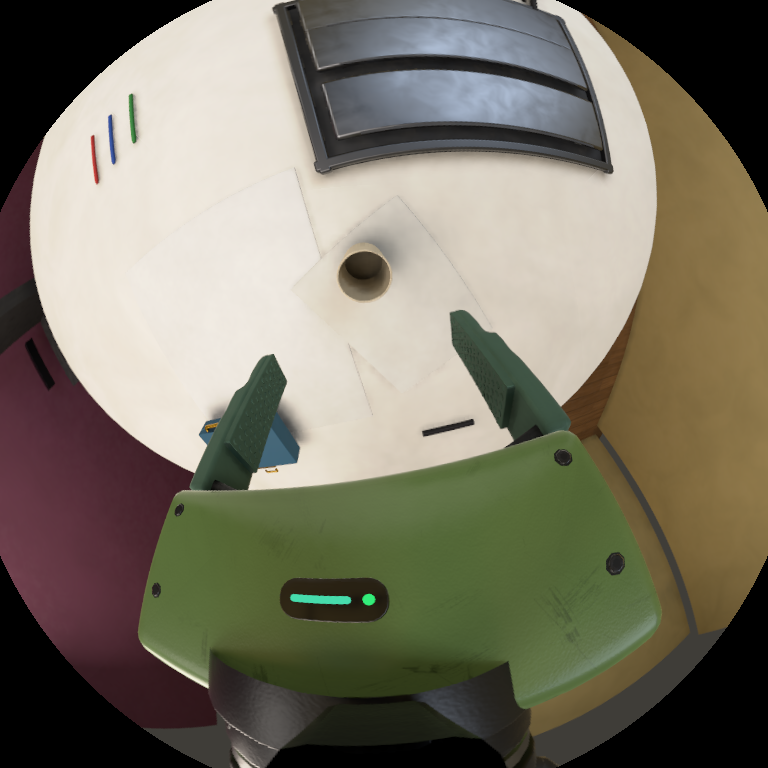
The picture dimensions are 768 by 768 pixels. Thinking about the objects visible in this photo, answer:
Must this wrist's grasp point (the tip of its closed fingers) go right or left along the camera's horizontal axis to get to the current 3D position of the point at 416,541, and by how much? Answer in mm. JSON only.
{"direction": "right", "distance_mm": 18}

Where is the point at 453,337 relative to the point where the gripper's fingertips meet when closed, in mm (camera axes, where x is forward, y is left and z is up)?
(-5, -52, 6)

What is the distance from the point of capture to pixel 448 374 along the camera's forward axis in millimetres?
584

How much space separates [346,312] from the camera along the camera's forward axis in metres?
0.471

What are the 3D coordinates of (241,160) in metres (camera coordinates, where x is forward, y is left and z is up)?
(0.273, 0.253, 0.397)

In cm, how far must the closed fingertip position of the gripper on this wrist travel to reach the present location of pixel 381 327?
36.4

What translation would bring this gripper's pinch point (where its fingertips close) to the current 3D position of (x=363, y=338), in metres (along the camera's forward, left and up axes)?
(0.363, 0.029, 0.071)

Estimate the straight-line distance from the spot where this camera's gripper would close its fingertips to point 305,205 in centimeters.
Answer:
37.1

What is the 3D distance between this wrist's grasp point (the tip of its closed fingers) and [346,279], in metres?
0.274

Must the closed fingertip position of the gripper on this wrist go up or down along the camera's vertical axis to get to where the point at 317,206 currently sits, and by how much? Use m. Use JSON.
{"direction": "up", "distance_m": 0.285}

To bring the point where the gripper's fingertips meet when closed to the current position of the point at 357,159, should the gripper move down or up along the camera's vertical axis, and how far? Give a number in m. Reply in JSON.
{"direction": "up", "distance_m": 0.335}

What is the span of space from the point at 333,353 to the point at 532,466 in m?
0.510

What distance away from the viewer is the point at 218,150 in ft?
0.811

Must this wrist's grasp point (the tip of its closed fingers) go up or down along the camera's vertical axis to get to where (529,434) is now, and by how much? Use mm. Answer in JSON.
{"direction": "down", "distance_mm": 36}

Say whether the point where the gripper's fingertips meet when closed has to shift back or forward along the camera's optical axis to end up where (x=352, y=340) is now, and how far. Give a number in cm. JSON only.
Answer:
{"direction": "forward", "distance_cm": 36.3}

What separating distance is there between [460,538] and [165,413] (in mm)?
906

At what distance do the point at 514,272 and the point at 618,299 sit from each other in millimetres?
395

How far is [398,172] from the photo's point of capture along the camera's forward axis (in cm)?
32.5

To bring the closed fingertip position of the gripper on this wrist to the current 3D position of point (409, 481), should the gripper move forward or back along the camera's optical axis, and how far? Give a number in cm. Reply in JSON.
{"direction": "back", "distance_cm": 9.8}

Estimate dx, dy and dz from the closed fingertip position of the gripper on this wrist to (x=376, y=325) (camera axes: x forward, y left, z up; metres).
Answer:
(0.349, 0.002, 0.095)
